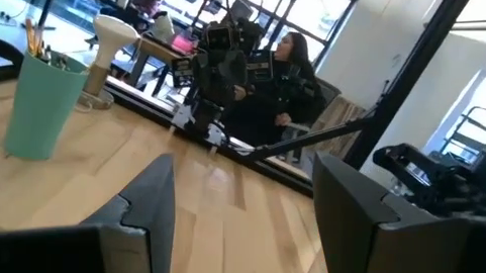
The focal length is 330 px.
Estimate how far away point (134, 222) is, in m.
0.066
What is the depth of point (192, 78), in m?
0.623
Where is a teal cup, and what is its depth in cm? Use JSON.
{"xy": [50, 83], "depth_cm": 39.0}
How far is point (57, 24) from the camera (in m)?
4.255
